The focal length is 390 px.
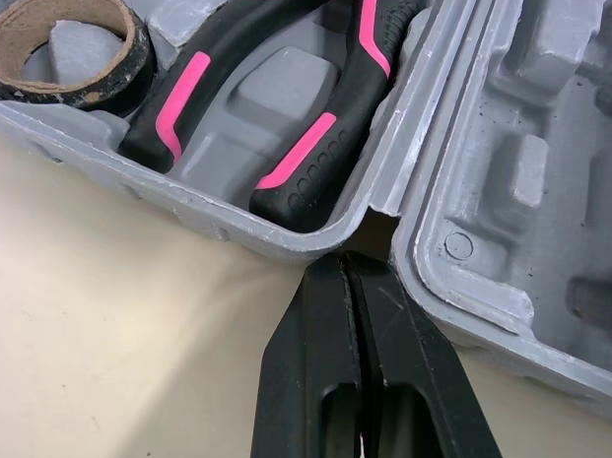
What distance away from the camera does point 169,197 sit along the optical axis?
0.282 feet

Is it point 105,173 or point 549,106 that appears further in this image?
point 549,106

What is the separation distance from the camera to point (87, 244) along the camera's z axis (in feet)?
0.34

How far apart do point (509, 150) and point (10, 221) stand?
0.14 m

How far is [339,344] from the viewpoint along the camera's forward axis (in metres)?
0.06

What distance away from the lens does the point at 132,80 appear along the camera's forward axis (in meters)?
0.10

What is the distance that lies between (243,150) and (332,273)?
0.05 m

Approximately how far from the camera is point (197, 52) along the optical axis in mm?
103

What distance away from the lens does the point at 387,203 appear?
0.08 meters

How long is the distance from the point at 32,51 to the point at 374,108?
0.318 feet

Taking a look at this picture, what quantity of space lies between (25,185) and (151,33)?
5.5cm

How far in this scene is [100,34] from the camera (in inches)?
4.26

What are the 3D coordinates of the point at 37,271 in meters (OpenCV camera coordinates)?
(-0.069, 0.011, 0.099)

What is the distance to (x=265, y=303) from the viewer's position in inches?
3.90

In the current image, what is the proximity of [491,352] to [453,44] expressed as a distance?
3.28 inches

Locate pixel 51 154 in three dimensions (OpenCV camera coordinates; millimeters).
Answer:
(-64, -19, 96)

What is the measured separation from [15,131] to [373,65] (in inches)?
3.62

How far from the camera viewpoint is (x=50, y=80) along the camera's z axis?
105mm

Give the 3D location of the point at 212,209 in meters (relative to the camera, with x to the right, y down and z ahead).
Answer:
(-0.020, -0.004, 0.083)

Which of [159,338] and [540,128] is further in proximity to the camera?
[540,128]

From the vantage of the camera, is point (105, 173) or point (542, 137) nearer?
point (105, 173)
